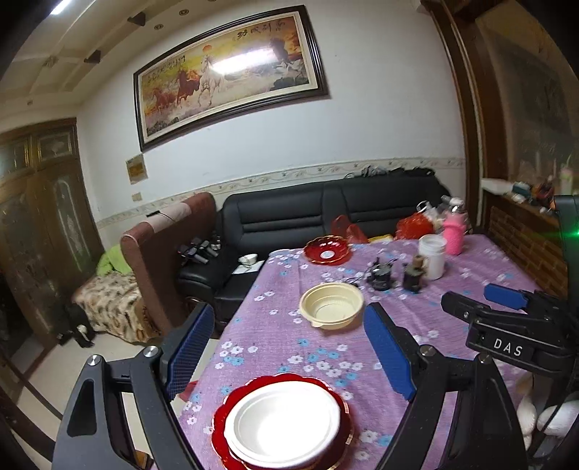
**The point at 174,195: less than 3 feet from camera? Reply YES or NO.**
NO

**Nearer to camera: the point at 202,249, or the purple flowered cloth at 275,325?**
the purple flowered cloth at 275,325

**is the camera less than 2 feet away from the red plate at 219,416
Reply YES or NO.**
YES

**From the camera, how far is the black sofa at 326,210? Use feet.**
approximately 5.2 feet

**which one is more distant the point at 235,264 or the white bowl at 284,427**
the point at 235,264

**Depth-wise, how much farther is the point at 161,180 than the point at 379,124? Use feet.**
approximately 1.5 feet

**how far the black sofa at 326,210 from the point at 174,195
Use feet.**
approximately 5.0 feet

